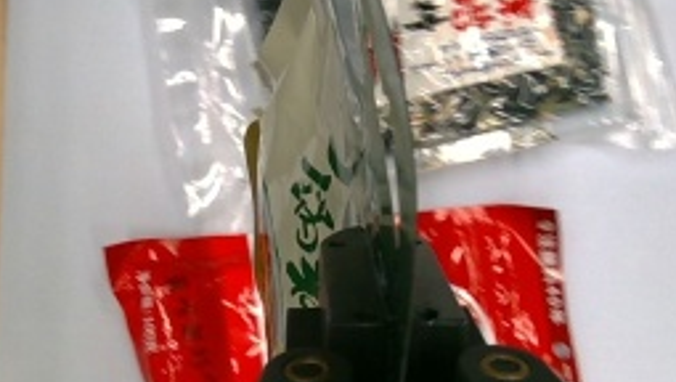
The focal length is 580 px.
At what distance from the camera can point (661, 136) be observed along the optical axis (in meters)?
0.325

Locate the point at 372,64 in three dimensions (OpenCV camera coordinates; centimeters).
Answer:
(0.5, -1.9, 9.0)

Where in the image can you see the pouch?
[343,141]

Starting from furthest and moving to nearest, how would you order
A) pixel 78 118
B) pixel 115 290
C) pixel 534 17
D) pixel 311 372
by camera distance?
pixel 534 17 > pixel 78 118 > pixel 115 290 > pixel 311 372

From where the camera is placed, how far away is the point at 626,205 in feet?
1.037

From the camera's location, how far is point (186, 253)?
26.5cm

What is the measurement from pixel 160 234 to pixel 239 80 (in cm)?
8.6

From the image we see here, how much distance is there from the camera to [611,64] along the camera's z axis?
1.039 ft

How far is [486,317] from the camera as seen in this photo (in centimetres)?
28.9

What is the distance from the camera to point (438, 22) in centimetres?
30.2

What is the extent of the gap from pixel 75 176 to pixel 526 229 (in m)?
0.227

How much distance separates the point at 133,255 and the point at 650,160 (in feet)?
0.906

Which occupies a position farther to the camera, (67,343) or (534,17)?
(534,17)

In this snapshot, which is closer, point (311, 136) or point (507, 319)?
point (311, 136)

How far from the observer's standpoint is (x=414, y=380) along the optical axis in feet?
0.251

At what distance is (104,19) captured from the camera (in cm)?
29.3

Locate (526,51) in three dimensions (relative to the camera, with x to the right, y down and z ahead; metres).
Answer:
(0.097, -0.072, 0.308)

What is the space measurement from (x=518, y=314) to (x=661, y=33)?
0.600 ft
